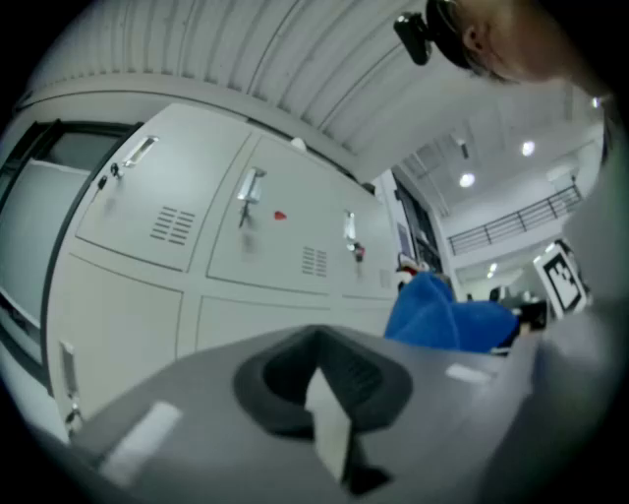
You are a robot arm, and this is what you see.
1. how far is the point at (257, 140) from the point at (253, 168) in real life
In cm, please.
Approx. 12.4 cm.
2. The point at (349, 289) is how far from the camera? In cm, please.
Approx. 37.3 cm.
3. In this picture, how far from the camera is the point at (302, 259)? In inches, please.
Approx. 12.6 in.
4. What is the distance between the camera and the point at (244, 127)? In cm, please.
Approx. 33.4 cm.
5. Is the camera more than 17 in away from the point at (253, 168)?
No.
